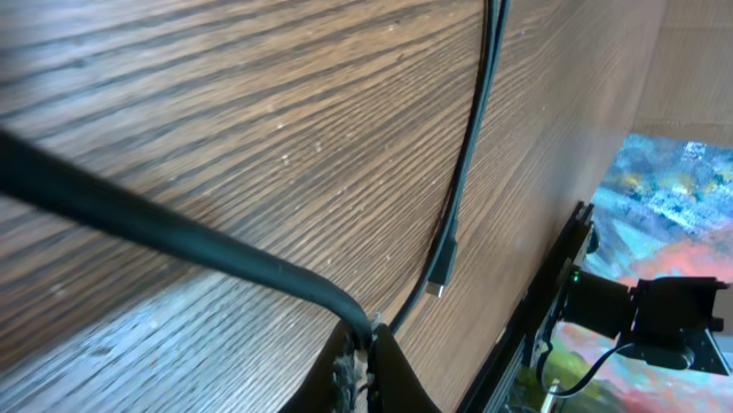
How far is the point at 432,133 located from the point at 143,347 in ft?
0.431

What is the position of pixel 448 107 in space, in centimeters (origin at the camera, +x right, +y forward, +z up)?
(3.7, 17.0, 4.6)

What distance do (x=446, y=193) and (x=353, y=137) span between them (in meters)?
0.083

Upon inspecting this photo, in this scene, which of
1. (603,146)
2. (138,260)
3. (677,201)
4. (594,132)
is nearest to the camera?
(138,260)

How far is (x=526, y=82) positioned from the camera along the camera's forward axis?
9.44 inches

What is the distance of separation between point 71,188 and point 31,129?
0.012 m

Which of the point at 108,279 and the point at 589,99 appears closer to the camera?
the point at 108,279

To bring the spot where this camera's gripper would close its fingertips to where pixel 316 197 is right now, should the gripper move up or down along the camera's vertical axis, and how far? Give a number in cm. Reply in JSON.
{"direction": "up", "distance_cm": 3.7}

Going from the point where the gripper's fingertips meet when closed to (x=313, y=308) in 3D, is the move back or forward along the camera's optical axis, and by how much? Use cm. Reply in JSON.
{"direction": "forward", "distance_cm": 4.1}

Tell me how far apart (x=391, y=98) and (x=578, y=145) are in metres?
0.372

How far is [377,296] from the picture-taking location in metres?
0.169

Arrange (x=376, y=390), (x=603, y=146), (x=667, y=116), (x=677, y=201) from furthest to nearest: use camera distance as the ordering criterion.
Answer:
(x=677, y=201)
(x=667, y=116)
(x=603, y=146)
(x=376, y=390)

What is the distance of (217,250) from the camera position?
0.096 metres

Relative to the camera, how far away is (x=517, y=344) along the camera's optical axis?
0.383m

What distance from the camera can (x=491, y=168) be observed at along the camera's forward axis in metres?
0.233

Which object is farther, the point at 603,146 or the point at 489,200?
the point at 603,146

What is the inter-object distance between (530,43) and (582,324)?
0.328 m

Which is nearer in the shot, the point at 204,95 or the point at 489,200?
the point at 204,95

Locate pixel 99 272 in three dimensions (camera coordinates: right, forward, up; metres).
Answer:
(-0.056, 0.078, -0.014)

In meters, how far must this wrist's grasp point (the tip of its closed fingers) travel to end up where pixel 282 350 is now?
0.047

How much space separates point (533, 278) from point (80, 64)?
456 mm

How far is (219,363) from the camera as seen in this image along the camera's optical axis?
0.109 m

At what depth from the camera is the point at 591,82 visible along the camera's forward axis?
1.261 ft

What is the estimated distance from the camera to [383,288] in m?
0.171

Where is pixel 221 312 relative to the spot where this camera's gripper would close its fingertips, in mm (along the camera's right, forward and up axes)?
(-40, 10, 4)

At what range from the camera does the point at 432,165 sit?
0.174 meters

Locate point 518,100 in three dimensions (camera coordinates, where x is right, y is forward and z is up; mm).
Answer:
(96, 236, 68)
